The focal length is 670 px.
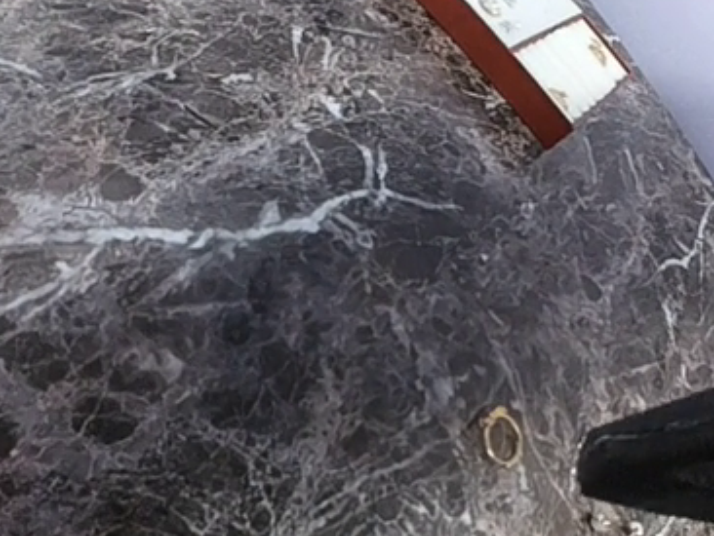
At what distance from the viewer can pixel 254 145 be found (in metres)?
0.267

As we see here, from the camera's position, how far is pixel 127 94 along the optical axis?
0.245m

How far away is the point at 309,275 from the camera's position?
0.252 meters

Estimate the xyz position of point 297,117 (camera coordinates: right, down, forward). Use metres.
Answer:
(-0.026, -0.065, 0.288)

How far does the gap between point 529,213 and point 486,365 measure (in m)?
0.106

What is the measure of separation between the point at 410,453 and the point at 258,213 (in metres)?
0.106

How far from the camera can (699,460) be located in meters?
0.105

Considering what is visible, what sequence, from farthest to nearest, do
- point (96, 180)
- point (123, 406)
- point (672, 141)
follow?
point (672, 141), point (96, 180), point (123, 406)

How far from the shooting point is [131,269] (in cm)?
21.4

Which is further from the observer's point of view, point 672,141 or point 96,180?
point 672,141

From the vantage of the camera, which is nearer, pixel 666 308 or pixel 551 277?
pixel 551 277

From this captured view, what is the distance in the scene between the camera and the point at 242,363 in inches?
8.65

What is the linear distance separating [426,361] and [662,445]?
0.537 feet

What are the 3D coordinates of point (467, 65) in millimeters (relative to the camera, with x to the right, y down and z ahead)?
(64, -122, 385)

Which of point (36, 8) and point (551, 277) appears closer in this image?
point (36, 8)

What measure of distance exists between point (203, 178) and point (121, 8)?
0.300ft

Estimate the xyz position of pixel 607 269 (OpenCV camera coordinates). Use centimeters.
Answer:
(14.4, -0.1, 36.8)

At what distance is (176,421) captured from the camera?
0.198m

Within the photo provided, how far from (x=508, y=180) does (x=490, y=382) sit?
0.126m

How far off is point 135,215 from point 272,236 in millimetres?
53

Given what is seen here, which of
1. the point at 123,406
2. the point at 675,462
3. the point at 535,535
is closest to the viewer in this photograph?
the point at 675,462

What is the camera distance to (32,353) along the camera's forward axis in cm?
18.3

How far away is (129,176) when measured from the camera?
0.229 meters
